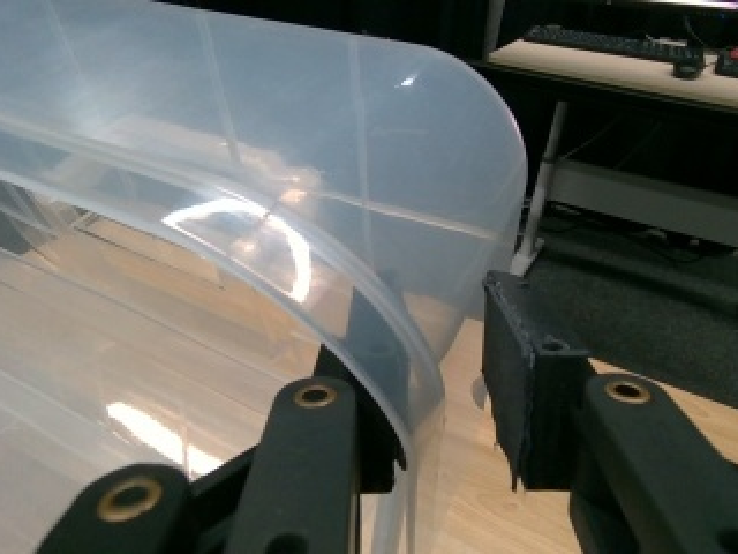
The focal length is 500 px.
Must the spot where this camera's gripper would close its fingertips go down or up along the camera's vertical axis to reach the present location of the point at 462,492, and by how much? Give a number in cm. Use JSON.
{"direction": "down", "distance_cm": 14.4}

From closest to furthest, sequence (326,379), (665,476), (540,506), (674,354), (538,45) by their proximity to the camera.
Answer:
(665,476) < (326,379) < (540,506) < (538,45) < (674,354)

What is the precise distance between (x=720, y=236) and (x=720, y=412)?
1.293 metres

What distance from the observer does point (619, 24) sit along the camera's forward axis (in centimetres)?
138.5

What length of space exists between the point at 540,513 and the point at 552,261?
1543 mm

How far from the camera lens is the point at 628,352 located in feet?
4.588

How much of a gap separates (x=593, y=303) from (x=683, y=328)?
0.273m

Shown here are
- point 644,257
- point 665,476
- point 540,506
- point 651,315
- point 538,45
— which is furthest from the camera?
point 644,257

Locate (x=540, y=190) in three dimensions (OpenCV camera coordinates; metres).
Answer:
(0.557, -0.280, 1.588)

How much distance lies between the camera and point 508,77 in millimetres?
1004

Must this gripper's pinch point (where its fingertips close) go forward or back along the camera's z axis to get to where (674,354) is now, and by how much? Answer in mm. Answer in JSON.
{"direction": "forward", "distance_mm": 1283}

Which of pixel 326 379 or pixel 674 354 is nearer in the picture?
pixel 326 379

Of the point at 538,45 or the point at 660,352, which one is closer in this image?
the point at 538,45

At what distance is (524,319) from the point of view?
0.082 metres

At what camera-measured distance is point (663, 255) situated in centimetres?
181.4

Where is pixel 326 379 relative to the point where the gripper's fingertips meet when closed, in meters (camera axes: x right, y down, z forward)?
(-0.022, 0.009, -0.037)

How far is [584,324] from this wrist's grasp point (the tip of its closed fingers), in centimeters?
153.0

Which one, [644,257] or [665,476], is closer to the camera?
[665,476]

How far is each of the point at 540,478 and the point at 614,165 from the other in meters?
1.887

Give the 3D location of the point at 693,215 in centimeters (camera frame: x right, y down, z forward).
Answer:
(97.6, -18.4, 144.3)

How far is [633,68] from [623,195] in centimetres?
53.3

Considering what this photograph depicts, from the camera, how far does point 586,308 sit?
5.119 ft

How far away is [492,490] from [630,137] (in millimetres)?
1646

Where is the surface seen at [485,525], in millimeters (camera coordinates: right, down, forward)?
(78, 165, 328)

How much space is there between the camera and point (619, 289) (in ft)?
5.370

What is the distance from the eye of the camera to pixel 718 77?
3.450 ft

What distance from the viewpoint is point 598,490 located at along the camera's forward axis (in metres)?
0.066
